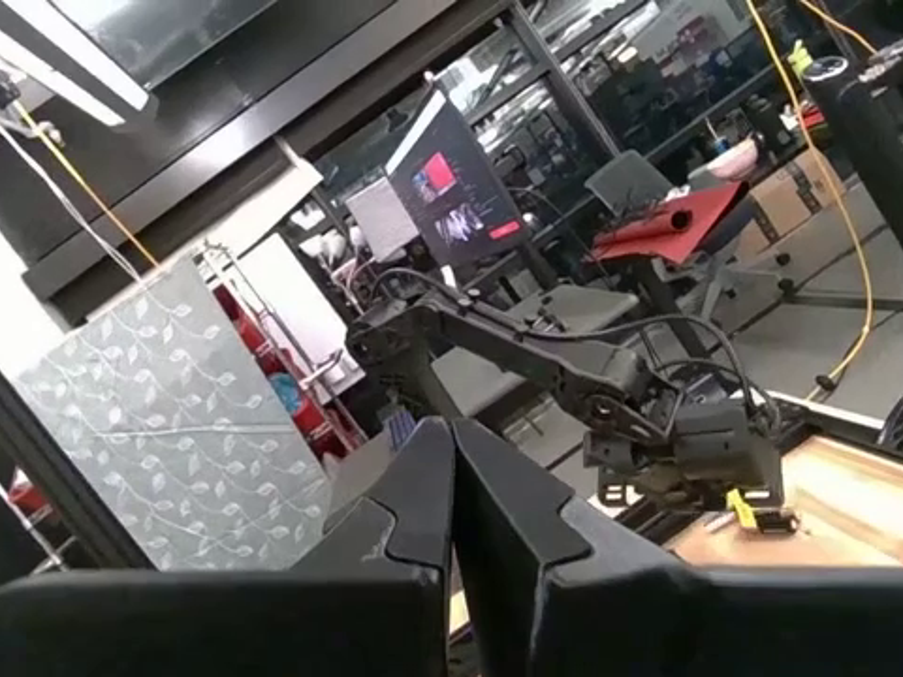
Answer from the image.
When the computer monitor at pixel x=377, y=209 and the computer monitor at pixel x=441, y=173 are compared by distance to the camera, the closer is the computer monitor at pixel x=441, y=173.
